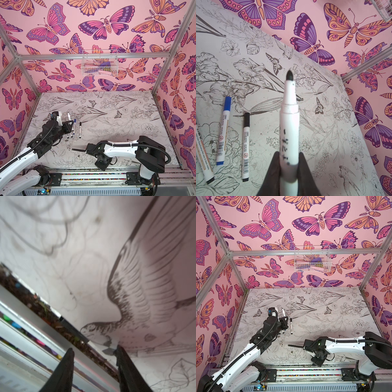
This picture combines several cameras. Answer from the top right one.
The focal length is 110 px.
[request] What's the distance to the blue cap seen at (227, 103) from the camera position? (in centimeters)
[reply] 25.4 centimetres
[request] Quick one: how much further out is pixel (362, 53) than the white pen seen at (289, 118)? (in centimeters)
[reply] 63.1 centimetres
[request] Answer this for the image: pixel (355, 95) closer to the camera than pixel (323, 148)? (Y/N)
[reply] N
[request] For pixel (331, 8) and pixel (272, 100), how much farther from the camera is the first? (in centimeters)
[reply] 10.4 centimetres
